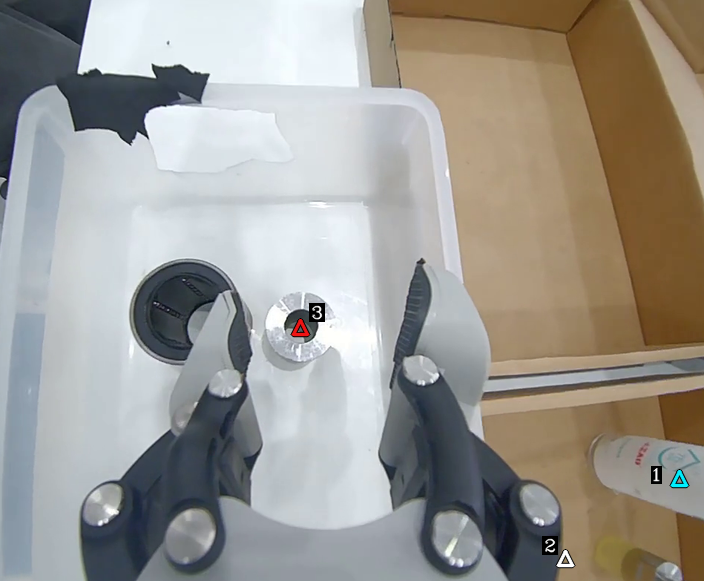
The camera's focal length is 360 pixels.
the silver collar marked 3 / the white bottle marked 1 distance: 22.9 cm
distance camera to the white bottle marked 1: 18.6 cm
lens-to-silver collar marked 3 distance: 20.7 cm
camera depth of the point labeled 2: 23.1 cm
